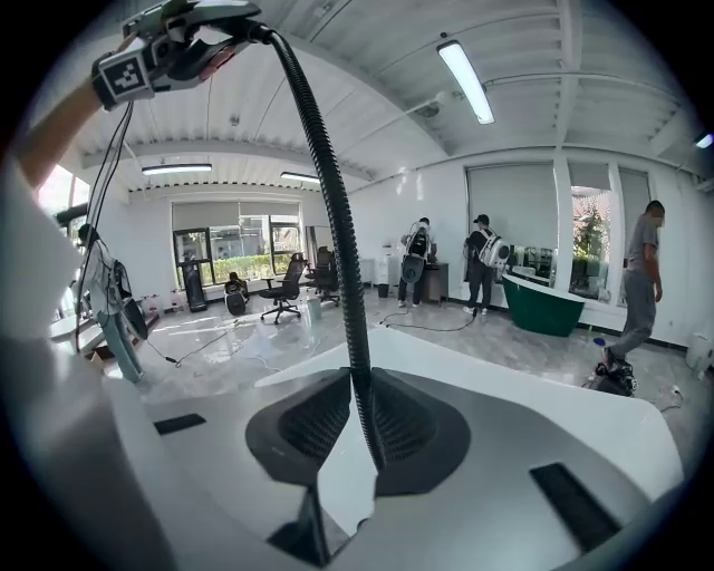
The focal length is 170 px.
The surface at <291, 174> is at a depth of 2.66 meters.
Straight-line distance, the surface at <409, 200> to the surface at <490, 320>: 2.76 meters.
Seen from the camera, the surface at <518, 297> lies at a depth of 1.75 meters.
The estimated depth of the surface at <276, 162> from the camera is 2.67 meters.
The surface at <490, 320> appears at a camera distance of 2.14 meters.
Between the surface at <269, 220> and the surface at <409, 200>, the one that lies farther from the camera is the surface at <269, 220>.
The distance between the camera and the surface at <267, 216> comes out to 4.15 meters.
